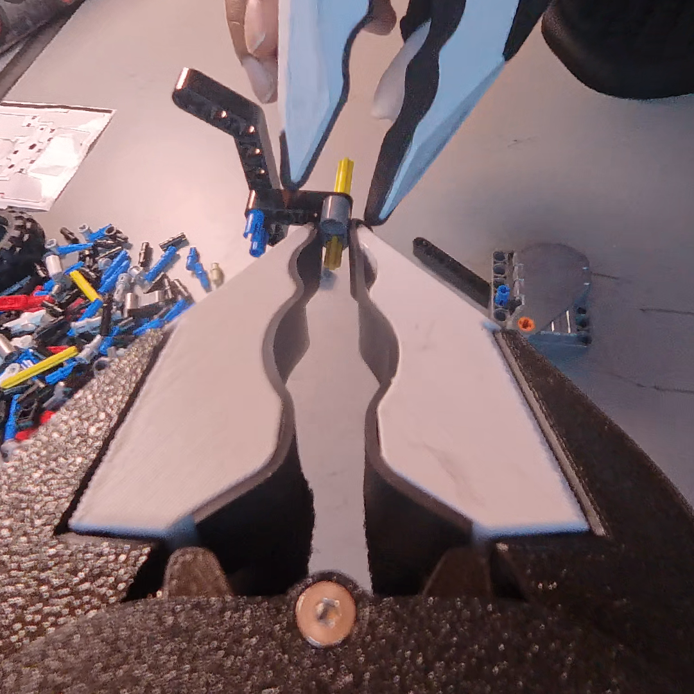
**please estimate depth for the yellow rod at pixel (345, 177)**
about 150 millimetres

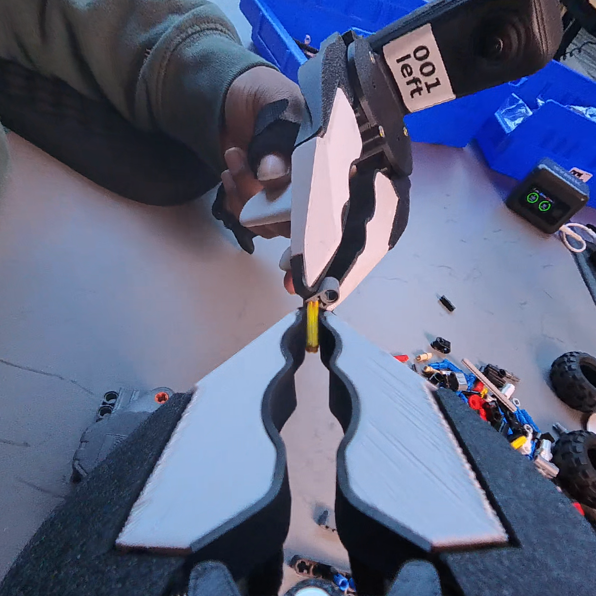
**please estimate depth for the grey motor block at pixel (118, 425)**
about 181 millimetres

